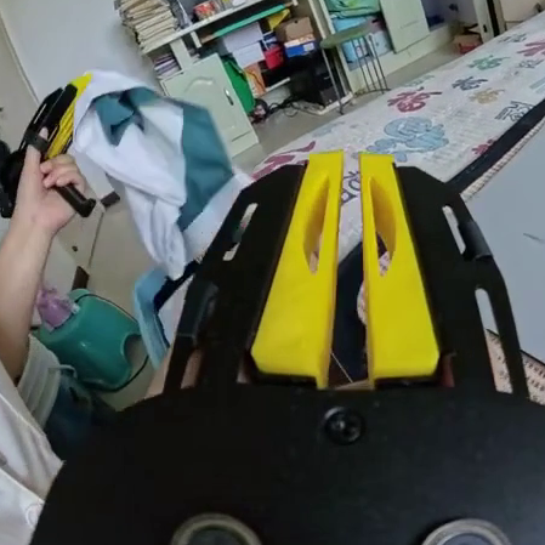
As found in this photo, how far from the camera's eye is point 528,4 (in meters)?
1.71

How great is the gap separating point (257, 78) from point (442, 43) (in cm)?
249.8

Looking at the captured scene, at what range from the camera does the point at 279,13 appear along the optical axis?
312.5 centimetres

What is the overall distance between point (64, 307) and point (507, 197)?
6.291ft

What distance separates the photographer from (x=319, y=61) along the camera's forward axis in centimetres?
314.6

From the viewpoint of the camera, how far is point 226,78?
311.9cm

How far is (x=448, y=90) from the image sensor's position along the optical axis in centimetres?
90.4

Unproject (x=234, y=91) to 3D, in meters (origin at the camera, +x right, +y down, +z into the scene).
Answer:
(-0.443, -1.799, 3.210)

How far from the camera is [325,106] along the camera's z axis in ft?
11.14

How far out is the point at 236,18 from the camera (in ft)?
9.79

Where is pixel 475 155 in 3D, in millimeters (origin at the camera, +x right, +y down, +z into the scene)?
(430, -230, 616)

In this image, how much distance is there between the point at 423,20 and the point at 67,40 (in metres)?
4.42

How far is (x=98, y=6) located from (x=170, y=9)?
3.835ft

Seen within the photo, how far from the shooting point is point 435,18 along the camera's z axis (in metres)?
3.40

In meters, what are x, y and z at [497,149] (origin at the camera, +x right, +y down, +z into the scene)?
(0.472, -0.237, 0.590)

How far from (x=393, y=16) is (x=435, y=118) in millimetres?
3439

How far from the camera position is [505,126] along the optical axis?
62.0 centimetres
